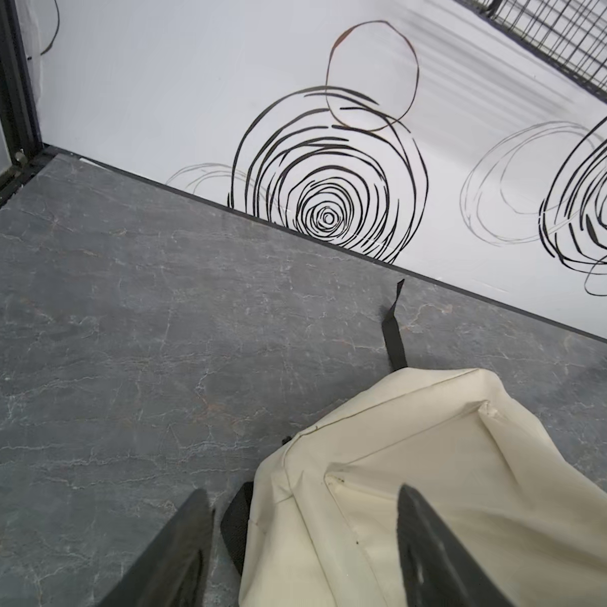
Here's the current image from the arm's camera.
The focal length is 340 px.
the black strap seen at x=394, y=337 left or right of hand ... Right.
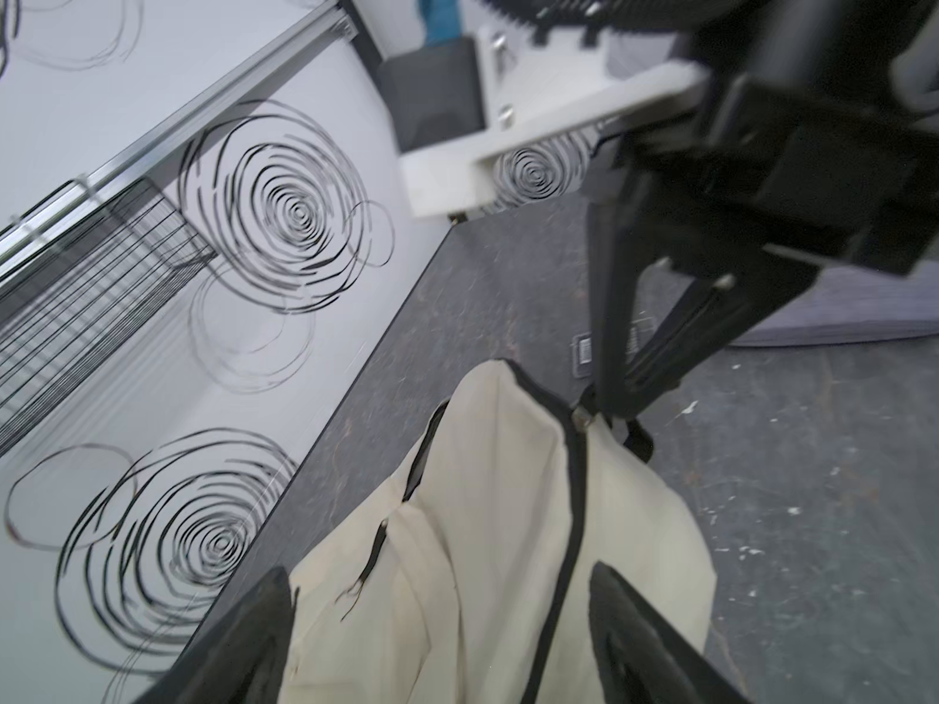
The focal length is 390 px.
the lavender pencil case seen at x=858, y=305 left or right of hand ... Right.
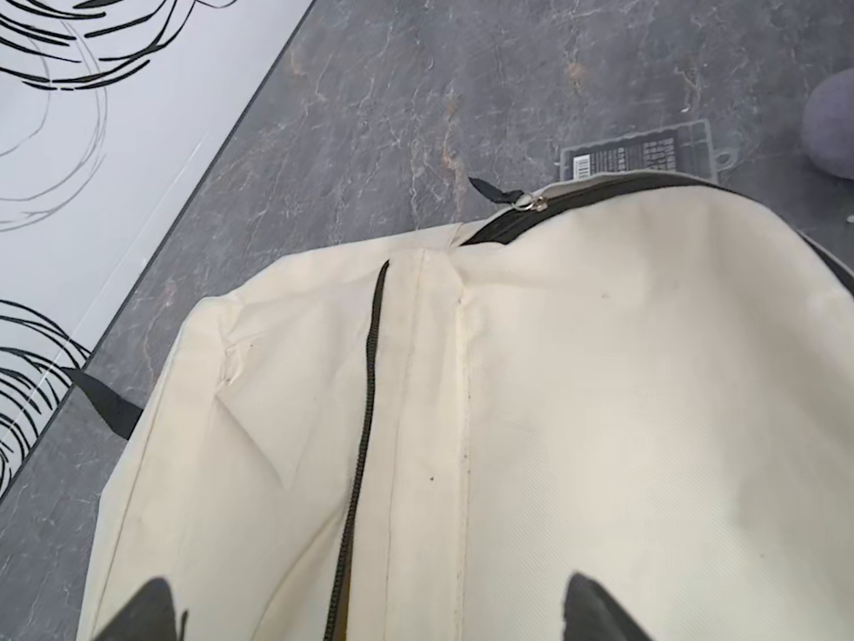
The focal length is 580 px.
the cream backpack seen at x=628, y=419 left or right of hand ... Right.
